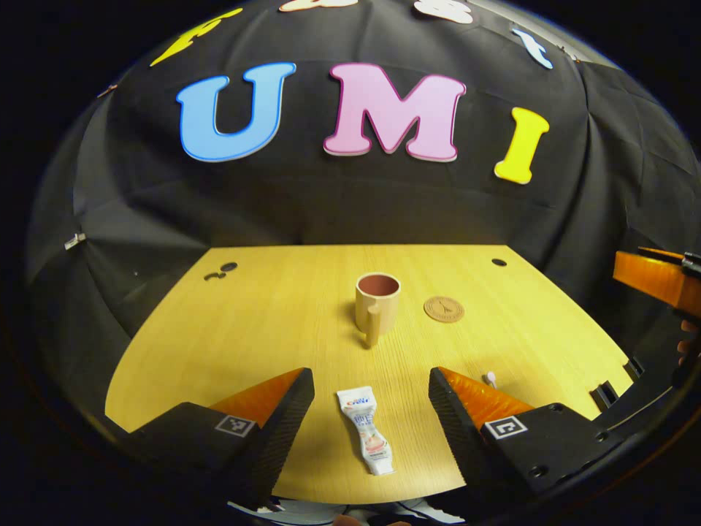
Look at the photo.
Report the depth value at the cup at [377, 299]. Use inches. Its depth is about 14.3 inches.
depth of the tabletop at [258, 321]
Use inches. About 16.6 inches from the camera.
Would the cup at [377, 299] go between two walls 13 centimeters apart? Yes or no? Yes
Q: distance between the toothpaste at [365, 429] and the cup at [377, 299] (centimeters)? It's about 22.0 centimeters.
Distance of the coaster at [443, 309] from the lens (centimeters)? I'd say 49.2 centimeters.
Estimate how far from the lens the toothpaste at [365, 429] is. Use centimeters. The depth is 22.8 centimeters.
